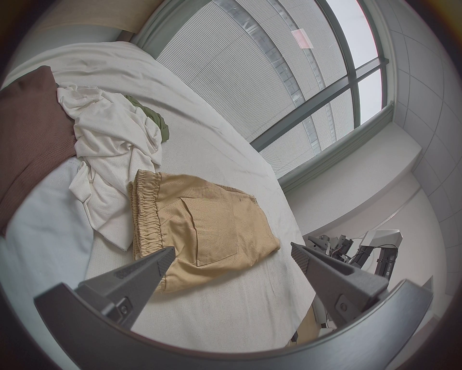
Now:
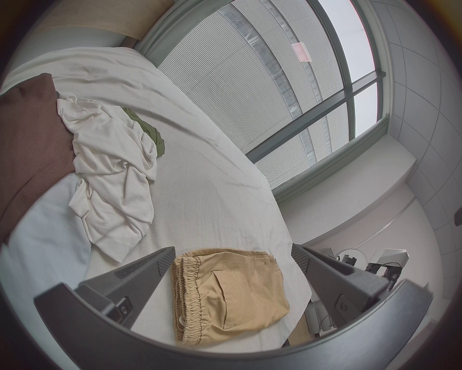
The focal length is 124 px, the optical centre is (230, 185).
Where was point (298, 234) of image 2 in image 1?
[304, 224]
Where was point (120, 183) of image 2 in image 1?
[124, 166]
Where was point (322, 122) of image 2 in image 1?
[325, 110]
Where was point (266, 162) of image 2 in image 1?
[269, 151]
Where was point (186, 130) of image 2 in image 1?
[190, 118]
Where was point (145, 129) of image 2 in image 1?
[148, 114]
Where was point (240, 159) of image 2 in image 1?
[245, 147]
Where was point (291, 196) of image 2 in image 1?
[297, 185]
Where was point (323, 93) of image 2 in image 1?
[326, 80]
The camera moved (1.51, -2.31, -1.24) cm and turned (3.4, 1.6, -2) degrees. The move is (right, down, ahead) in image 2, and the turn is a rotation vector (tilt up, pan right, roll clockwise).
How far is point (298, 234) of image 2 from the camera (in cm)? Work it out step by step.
Match in image 1: (304, 224)
Lens distortion: too large to triangulate
Depth by eye: about 171.7 cm
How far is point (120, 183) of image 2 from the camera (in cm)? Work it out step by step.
Match in image 1: (124, 166)
Lens distortion: too large to triangulate
Depth by eye: about 15.6 cm
